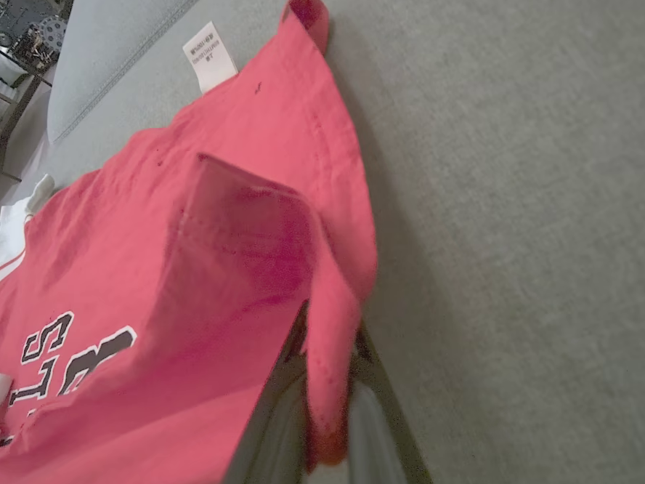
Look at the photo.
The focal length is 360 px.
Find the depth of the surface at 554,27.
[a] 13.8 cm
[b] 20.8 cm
[a] 13.8 cm
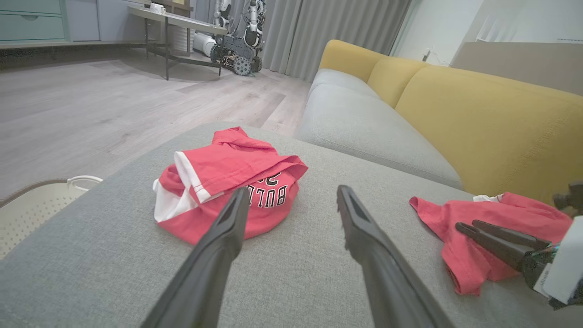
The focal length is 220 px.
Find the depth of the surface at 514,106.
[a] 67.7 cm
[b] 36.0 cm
[a] 67.7 cm
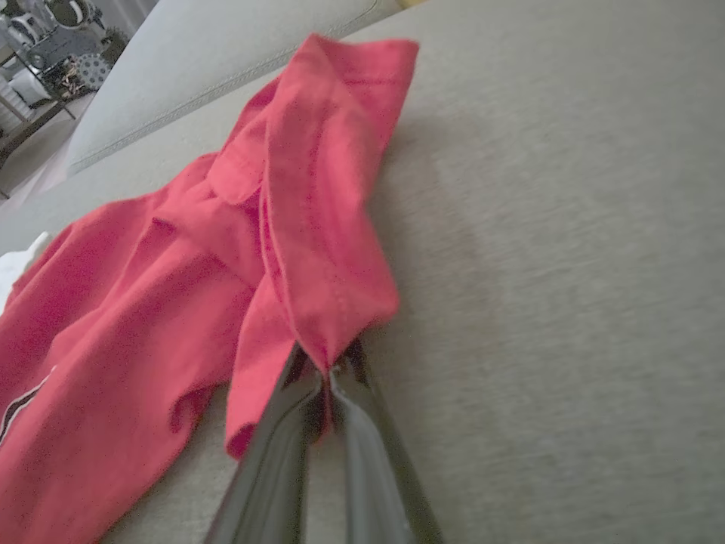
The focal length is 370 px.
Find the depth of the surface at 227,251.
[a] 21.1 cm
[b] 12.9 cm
[b] 12.9 cm
